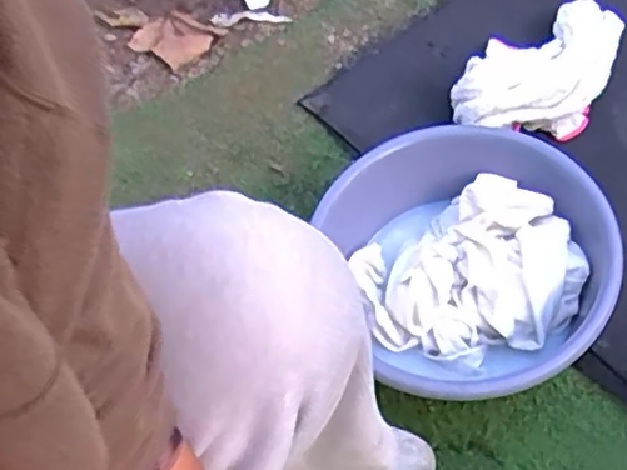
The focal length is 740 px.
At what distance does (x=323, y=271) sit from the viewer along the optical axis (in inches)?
17.15

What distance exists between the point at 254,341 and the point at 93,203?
0.142 m

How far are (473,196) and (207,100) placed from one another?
46.7 centimetres

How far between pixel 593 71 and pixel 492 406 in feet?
1.755

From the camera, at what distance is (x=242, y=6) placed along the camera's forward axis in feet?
4.279

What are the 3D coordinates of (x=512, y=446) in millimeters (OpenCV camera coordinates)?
(230, 248, 829)

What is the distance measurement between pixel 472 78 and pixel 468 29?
206 mm

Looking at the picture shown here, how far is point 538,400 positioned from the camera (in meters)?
0.857

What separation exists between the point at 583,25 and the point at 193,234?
916mm

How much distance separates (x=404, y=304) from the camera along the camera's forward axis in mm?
891

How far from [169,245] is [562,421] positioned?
1.955 feet

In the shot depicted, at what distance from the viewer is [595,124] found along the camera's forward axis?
109.8cm

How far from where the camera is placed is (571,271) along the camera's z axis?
2.771ft

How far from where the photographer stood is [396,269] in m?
0.916

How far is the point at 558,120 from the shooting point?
1.050 m

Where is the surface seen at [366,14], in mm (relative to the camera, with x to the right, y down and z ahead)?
(91, -363, 1257)

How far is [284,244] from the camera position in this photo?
1.400 ft

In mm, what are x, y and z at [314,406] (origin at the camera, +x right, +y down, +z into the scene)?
(2, 104, 450)
